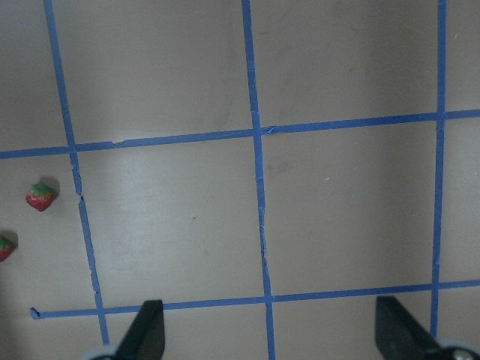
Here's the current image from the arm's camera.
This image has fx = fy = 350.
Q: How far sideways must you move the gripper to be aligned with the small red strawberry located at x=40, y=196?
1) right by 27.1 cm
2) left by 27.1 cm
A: 2
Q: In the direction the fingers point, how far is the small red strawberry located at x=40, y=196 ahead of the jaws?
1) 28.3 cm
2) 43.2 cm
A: 1
